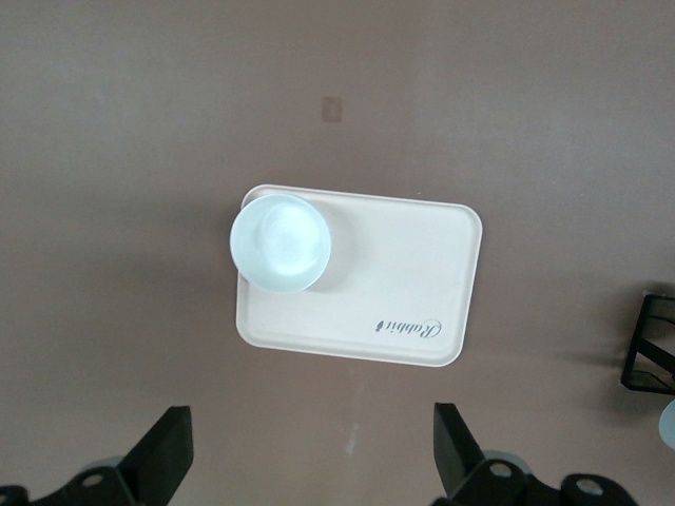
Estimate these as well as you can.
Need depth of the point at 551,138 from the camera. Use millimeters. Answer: It's about 494 millimeters away.
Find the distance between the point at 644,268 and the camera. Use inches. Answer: Maybe 20.4 inches.
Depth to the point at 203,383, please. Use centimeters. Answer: 59.0 centimeters.
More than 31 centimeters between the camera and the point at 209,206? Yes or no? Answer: yes
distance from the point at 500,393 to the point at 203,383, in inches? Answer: It comes to 16.6 inches.
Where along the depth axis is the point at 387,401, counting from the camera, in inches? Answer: Roughly 22.8 inches.
